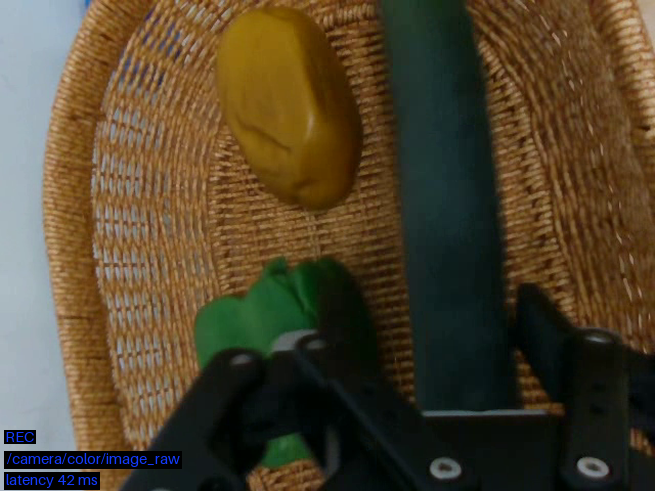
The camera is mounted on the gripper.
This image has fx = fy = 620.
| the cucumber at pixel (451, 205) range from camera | 18.1 centimetres |
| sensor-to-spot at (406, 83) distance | 19.7 centimetres |
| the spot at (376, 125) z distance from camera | 29.2 centimetres |
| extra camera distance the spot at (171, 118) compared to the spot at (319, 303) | 8.4 centimetres |
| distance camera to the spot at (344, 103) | 27.2 centimetres |
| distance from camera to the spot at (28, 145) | 42.1 centimetres |
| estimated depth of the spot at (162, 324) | 32.7 centimetres |
